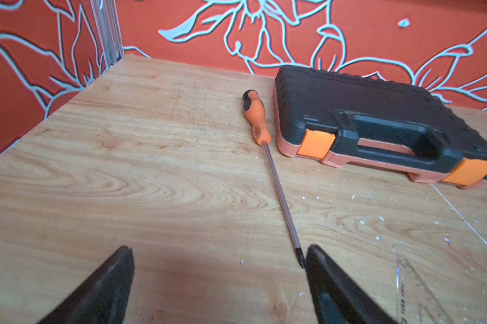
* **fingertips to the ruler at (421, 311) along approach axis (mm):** 28
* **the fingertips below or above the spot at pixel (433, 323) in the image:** above
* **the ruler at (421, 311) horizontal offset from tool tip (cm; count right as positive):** 16.5
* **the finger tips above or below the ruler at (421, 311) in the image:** above
